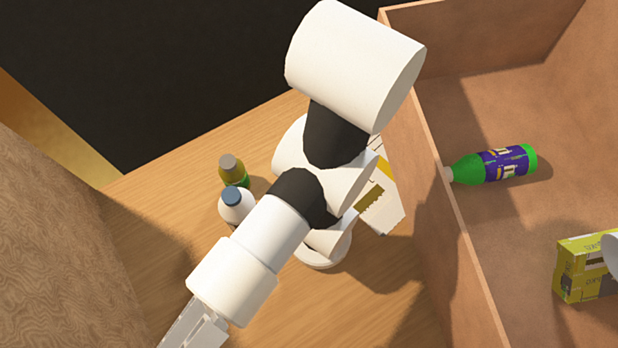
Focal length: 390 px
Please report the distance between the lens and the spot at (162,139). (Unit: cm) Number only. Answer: 113.1
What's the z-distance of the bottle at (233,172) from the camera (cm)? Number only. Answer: 68.3
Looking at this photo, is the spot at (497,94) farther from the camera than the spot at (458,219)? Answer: yes
